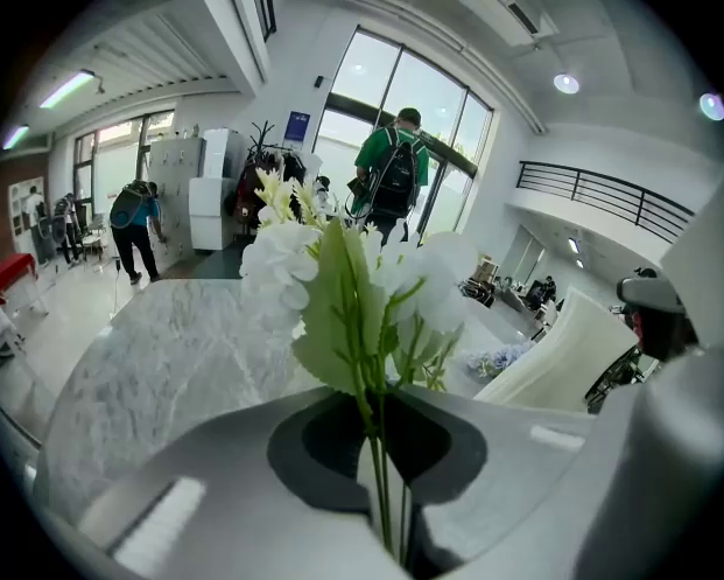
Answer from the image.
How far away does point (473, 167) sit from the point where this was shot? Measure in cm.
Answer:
About 313.2 cm.
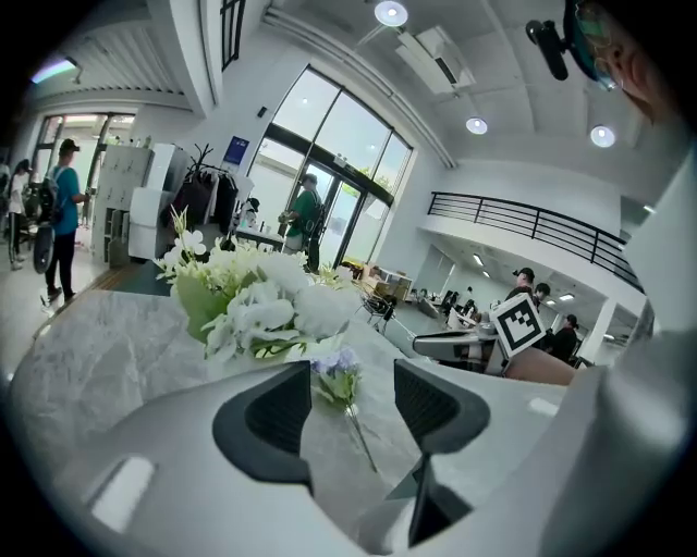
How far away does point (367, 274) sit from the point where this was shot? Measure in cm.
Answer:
About 404.3 cm.
